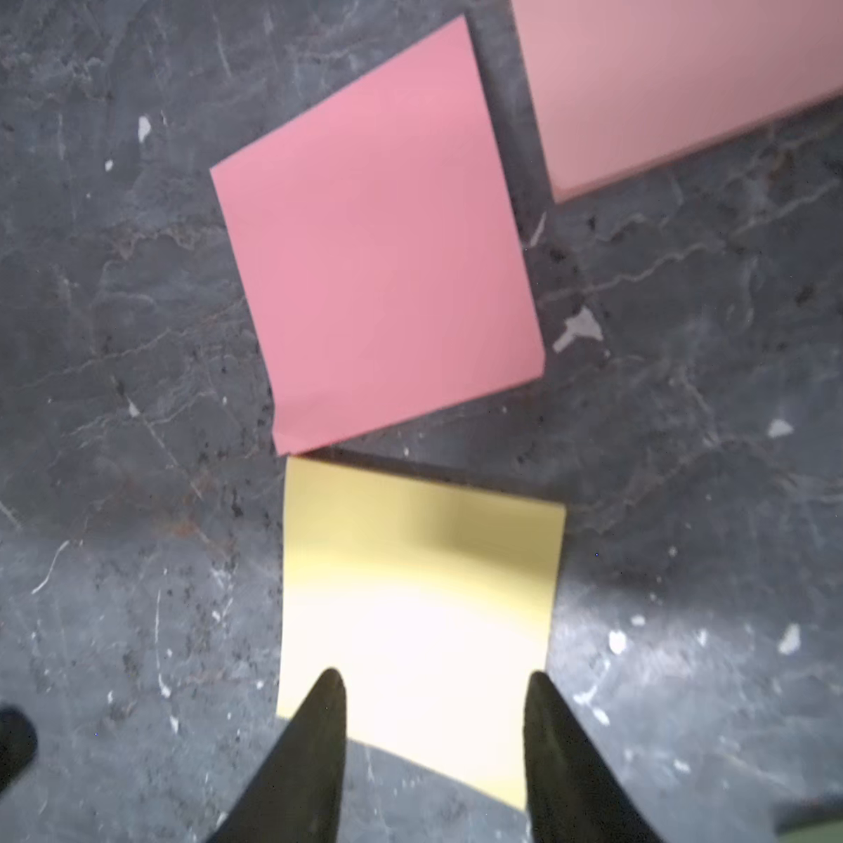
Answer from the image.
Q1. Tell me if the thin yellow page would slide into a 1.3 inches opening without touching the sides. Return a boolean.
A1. False

